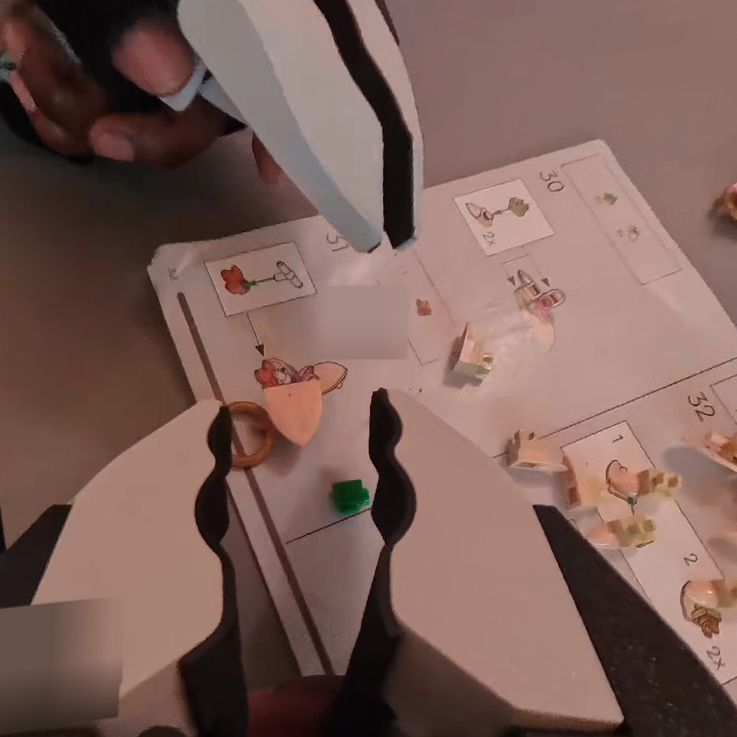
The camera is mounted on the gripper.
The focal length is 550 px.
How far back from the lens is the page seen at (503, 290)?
19.7 cm
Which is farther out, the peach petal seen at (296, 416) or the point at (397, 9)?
the point at (397, 9)
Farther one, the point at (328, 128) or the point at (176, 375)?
the point at (176, 375)
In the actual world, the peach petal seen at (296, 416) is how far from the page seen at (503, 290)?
8.6 cm
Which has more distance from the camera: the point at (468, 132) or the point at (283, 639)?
the point at (468, 132)
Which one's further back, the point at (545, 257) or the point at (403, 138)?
the point at (545, 257)
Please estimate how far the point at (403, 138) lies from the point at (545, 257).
9.1 cm
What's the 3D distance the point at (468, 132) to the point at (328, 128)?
12.9 cm
